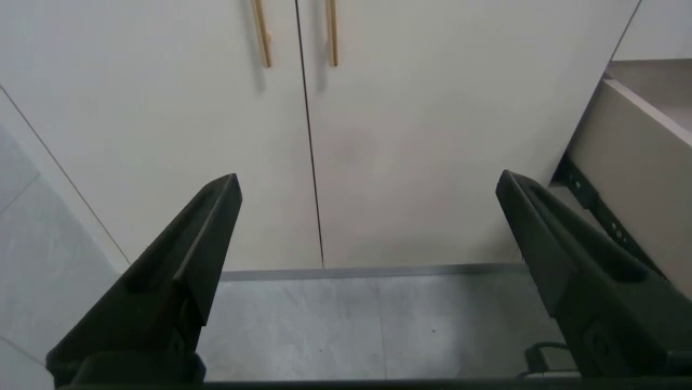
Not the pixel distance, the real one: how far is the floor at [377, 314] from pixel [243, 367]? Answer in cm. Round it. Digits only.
29
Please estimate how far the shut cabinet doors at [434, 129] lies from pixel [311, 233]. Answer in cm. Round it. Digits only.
28
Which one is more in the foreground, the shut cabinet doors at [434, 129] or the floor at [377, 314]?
shut cabinet doors
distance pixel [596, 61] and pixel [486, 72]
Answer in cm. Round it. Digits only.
14
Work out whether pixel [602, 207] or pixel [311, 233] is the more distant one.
pixel [311, 233]
